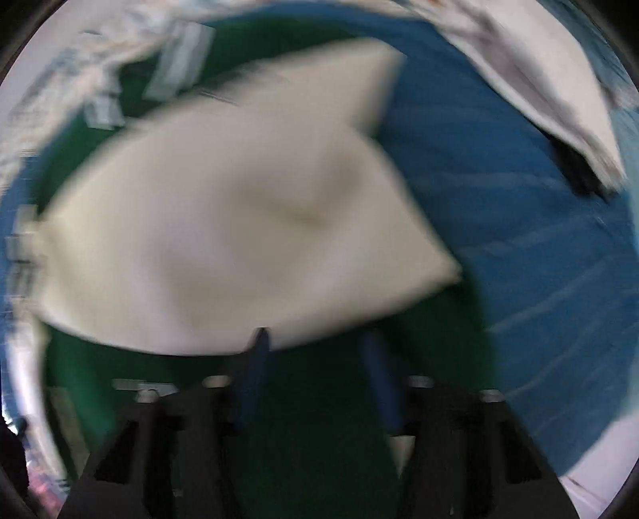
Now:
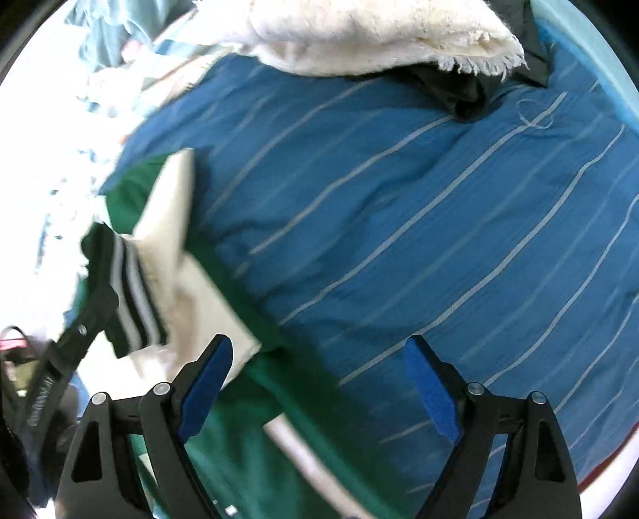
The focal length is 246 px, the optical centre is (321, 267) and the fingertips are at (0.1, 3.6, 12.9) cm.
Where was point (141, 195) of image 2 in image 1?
[288, 40]
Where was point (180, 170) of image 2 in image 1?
[383, 61]
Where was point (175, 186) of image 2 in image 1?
[372, 69]
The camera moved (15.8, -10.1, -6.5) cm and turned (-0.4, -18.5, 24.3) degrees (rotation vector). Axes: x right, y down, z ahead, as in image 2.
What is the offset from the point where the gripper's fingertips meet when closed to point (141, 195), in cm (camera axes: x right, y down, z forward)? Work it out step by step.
Same point in image 1: (288, 40)
Lens distortion: too large to triangulate
Estimated depth ≈ 22.7 cm
Right of the camera ≈ -21.6 cm
Down from the camera ≈ -8.7 cm
Offset = (right, down, depth) − fingertips = (-21.6, -8.7, 22.7) − (0.1, 3.6, 12.9) = (-21.7, -12.3, 9.8) cm
Between the fingers? no
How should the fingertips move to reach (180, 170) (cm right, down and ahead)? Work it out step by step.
Same point in image 1: (383, 61)
Lens distortion: too large to triangulate
Estimated depth ≈ 20.7 cm
Right of the camera ≈ -14.5 cm
Down from the camera ≈ -9.9 cm
Offset = (right, down, depth) − fingertips = (-14.5, -9.9, 20.7) − (0.1, 3.6, 12.9) = (-14.6, -13.5, 7.8) cm
Between the fingers? no
